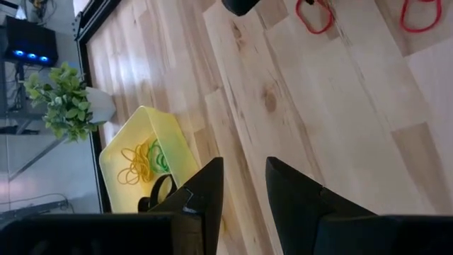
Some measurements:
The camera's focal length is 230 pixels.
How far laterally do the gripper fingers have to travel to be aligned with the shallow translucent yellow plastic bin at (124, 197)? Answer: Left 221 mm.
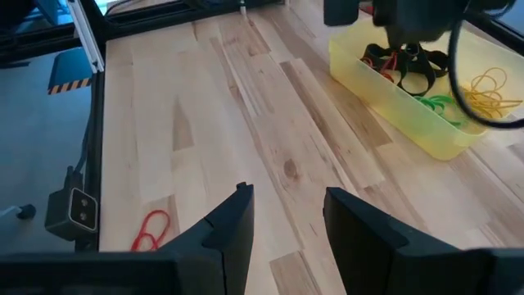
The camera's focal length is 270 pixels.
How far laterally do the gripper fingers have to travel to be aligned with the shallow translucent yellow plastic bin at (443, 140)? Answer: Right 204 mm.
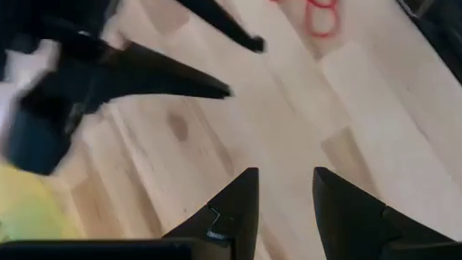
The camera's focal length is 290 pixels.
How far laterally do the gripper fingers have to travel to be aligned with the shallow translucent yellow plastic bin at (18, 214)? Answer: Left 254 mm.
